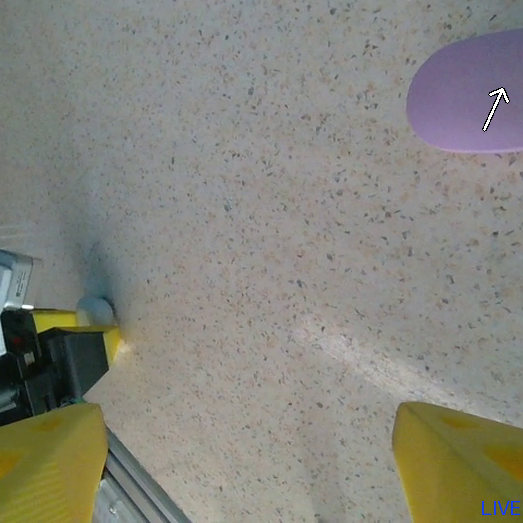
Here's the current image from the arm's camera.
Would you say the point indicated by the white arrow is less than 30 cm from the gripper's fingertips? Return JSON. {"result": true}
